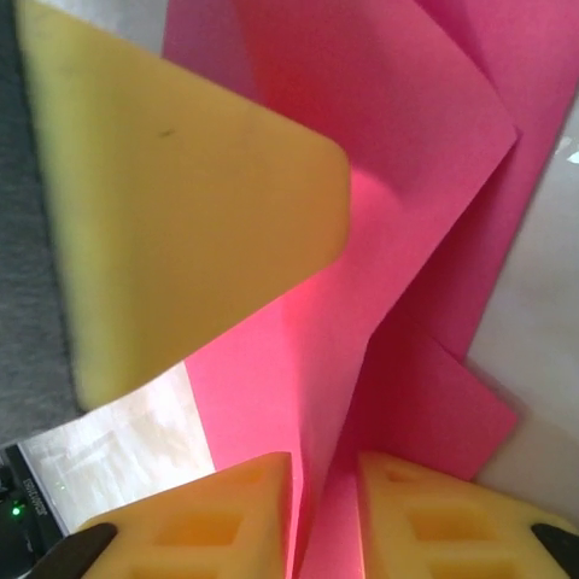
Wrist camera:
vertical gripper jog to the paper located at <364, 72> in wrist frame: up: 7.2 centimeters
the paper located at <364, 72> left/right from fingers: right: 0.6 centimeters
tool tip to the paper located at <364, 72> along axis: 1.2 centimeters
